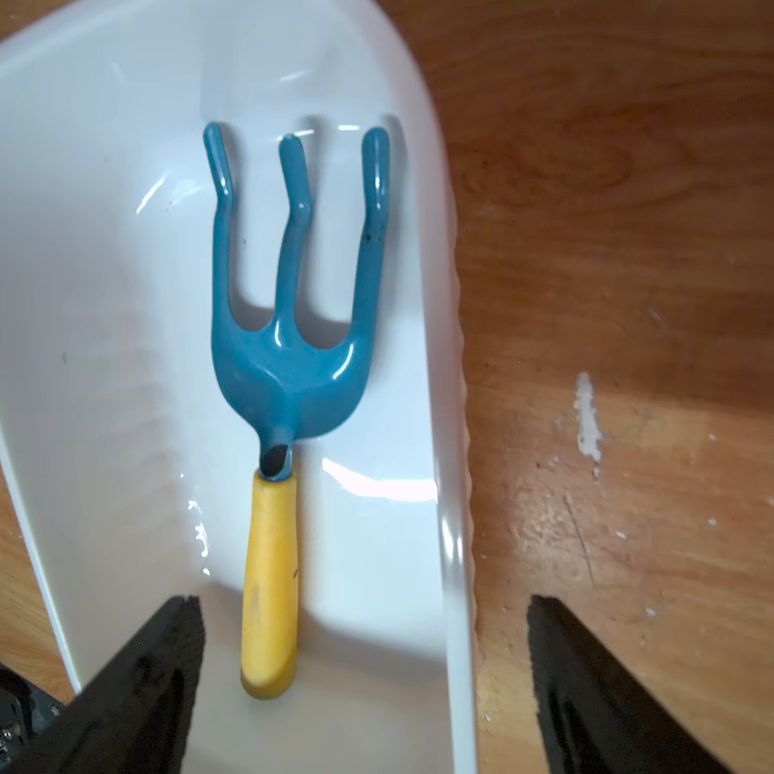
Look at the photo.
Q: Moving the yellow handle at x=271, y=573 toward the shallow white plastic tub at x=73, y=189: is that a move to the left or to the right in this view?
A: left
Q: Is the yellow handle wider than 1 cm in width?
A: yes
